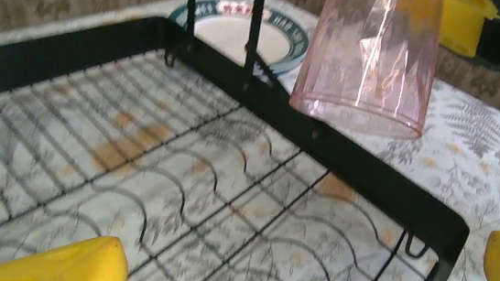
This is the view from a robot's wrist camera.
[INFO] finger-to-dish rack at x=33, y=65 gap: 37.6 cm.
